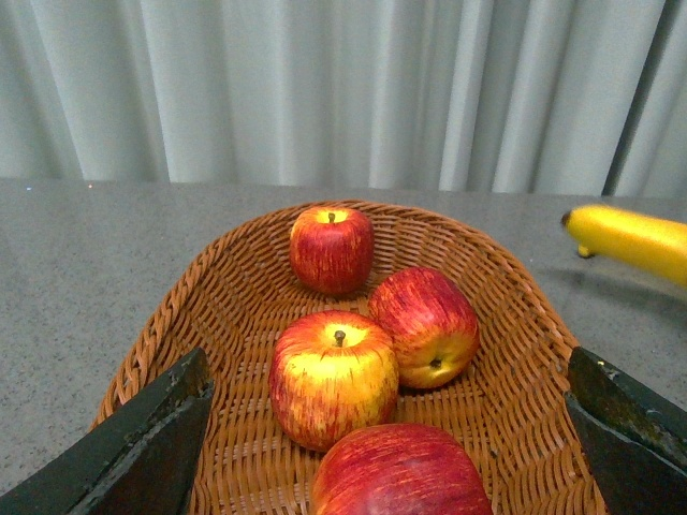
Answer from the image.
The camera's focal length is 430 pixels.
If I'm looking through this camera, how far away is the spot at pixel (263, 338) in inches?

I'd estimate 12.6 in.

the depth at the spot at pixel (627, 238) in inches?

I'd estimate 13.7 in.

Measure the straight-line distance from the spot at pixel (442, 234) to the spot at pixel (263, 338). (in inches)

6.8 in

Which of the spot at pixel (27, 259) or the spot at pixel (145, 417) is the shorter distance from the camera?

I'd say the spot at pixel (145, 417).

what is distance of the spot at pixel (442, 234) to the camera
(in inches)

Approximately 14.5 in.

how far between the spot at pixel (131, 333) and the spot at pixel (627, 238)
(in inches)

They're about 16.1 in apart.

